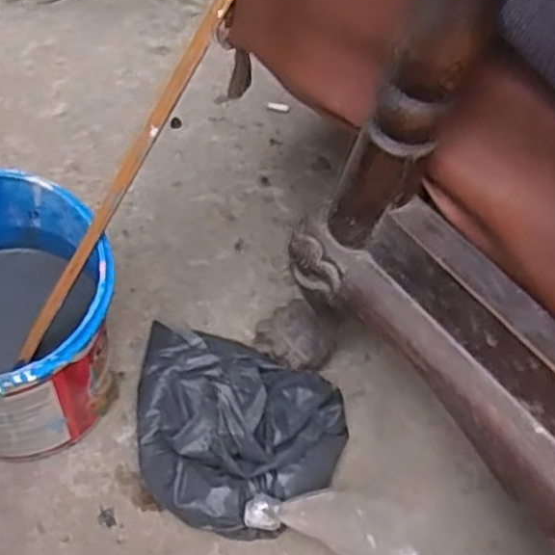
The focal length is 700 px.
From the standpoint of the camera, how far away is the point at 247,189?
78.4 centimetres

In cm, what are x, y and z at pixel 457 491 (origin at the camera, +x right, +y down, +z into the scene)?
(15.6, 19.1, 63.6)

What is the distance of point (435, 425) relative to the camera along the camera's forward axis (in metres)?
0.672

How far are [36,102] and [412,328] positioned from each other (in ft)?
1.844

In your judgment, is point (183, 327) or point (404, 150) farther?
point (183, 327)

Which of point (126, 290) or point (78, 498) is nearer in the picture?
point (78, 498)

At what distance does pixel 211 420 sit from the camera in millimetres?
552

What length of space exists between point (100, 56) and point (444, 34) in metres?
0.618

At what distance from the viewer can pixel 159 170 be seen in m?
0.786

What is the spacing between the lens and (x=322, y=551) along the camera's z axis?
59.5 centimetres

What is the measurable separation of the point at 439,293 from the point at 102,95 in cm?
54.7

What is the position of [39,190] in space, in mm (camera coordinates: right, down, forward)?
(-189, -68, 537)

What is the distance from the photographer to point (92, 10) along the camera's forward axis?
36.41 inches

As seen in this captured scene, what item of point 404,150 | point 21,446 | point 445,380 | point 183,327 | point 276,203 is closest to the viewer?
point 404,150

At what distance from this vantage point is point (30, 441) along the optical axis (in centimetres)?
55.5

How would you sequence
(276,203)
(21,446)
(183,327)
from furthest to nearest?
(276,203)
(183,327)
(21,446)

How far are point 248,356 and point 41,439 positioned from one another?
7.87 inches

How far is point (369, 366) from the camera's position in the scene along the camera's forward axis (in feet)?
2.282

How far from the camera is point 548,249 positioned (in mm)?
429

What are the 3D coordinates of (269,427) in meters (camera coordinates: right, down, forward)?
(-0.008, 0.127, 0.583)

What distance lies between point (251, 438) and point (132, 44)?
574mm

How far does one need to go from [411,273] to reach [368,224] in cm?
4.2
